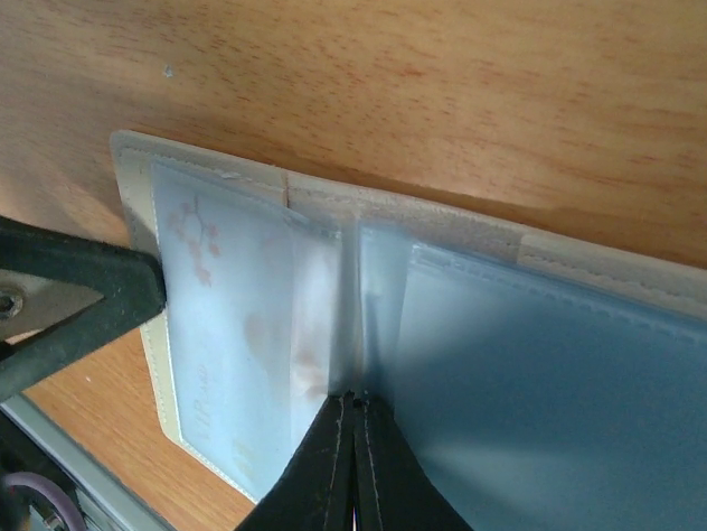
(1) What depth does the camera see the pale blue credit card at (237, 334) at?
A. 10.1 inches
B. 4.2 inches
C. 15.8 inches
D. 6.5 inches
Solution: B
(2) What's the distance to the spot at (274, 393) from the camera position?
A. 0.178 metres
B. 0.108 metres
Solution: B
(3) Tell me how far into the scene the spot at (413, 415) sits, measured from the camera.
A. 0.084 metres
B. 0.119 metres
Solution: A
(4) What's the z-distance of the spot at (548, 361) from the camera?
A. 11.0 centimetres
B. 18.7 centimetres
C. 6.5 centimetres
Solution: C
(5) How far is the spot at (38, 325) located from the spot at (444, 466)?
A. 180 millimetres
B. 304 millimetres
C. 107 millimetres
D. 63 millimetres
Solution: C
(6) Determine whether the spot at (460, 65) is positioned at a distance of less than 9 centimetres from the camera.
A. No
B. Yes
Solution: B
